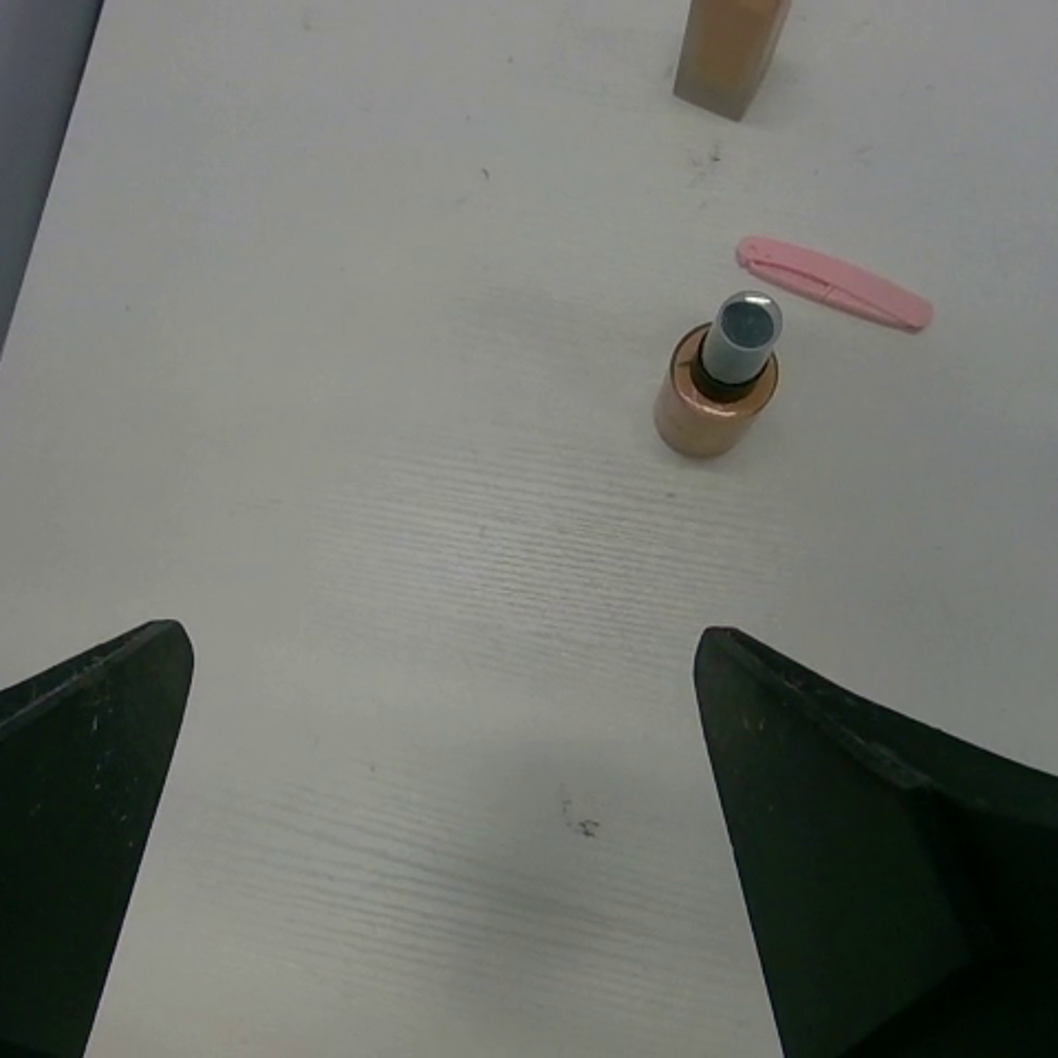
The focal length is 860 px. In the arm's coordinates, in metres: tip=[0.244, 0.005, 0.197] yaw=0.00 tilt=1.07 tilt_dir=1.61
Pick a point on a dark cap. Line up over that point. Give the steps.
Dark cap: at (721, 386)
Where the gripper would land: (496, 675)
Error right in the picture: about 0.075 m
Error up in the picture: about 0.088 m
Picture right, in the arm's axes = (cos(yaw), sin(yaw)) = (cos(0.00), sin(0.00)) = (1.000, 0.000)
Picture up, in the arm's axes = (-sin(yaw), cos(yaw)) = (0.000, 1.000)
Move = error right * picture right + error up * picture up = 0.075 * (1.000, 0.000) + 0.088 * (0.000, 1.000) = (0.075, 0.088) m
Target = tip + move = (0.244, 0.005) + (0.075, 0.088) = (0.319, 0.093) m
Length of the move = sqrt(0.075^2 + 0.088^2) = 0.116 m
Lined up before the move (within 0.02 m)? 0.116 >= 0.02, so no
